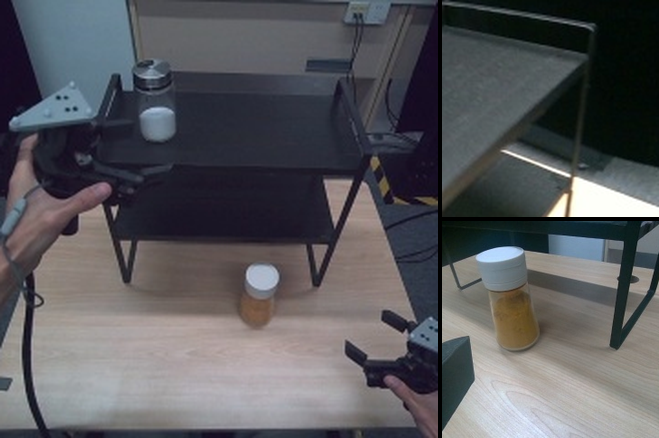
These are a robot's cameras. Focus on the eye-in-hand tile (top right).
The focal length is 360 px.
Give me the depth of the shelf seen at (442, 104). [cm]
Close to 41.7 centimeters.
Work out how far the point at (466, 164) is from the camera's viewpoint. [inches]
12.9 inches, roughly.
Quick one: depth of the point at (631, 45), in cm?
About 131.1 centimeters from the camera.
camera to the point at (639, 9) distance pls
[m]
Roughly 1.264 meters from the viewpoint.
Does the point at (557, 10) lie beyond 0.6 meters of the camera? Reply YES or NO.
YES
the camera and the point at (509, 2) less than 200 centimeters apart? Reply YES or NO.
YES
